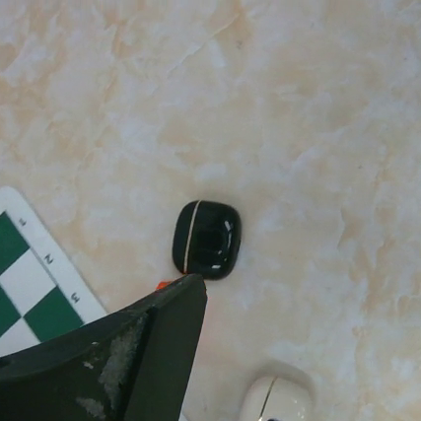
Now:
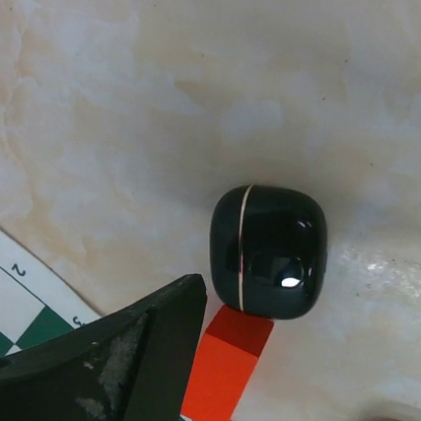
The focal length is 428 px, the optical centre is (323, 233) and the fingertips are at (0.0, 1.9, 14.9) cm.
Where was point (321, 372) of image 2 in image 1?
[231, 336]
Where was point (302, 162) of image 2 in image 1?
[233, 194]
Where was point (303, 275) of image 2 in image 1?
[224, 261]
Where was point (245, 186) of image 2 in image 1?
[198, 200]
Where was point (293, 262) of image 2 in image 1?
[220, 255]
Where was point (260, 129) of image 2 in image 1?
[214, 176]
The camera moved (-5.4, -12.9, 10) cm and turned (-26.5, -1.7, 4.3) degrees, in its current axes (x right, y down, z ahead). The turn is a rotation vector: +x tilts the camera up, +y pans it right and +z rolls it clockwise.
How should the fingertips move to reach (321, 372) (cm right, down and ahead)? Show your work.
Same point in image 1: (231, 336)
Lens distortion: small
Corrected for the turn = (231, 336) rotated by (26.5, 1.7, -4.3) degrees = (245, 141)
Parallax in y = 141 - 372 = -231 px
Pixels from centre = 141 - 233 = -92 px
Depth = (focal length * move down - pixels from centre * move ahead) / parallax = (428 * (-12.9) - (-92) * 10) / (-231) = (-5521.2 - (-920)) / (-231) = -4601.2 / (-231) = 19.9 cm
Right of the camera = (x - centre x) * depth / focal length = (321 - 323) * 19.9 / 428 = -0.1 cm
Down from the camera = (y - centre y) * depth / focal length = (372 - 233) * 19.9 / 428 = 6.5 cm
Offset = (right, down, depth) - fingertips = (-0.1, 6.5, 19.9) - (0.0, 1.9, 14.9) = (-0.1, 4.6, 5.0) cm
Is that point where the fingertips would close? no
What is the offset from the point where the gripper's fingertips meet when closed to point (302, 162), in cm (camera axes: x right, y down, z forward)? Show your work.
Same point in image 1: (233, 194)
Lens distortion: small
Corrected for the turn = (233, 194) rotated by (26.5, 1.7, -4.3) degrees = (221, -22)
Parallax in y = -22 - 162 = -184 px
Pixels from centre = -22 - 233 = -255 px
Depth = (focal length * move down - pixels from centre * move ahead) / parallax = (428 * (-12.9) - (-255) * 10) / (-184) = (-5521.2 - (-2550)) / (-184) = -2971.2 / (-184) = 16.1 cm
Right of the camera = (x - centre x) * depth / focal length = (302 - 323) * 16.1 / 428 = -0.8 cm
Down from the camera = (y - centre y) * depth / focal length = (162 - 233) * 16.1 / 428 = -2.7 cm
Offset = (right, down, depth) - fingertips = (-0.8, -2.7, 16.1) - (0.0, 1.9, 14.9) = (-0.8, -4.6, 1.2) cm
Is that point where the fingertips would close? no
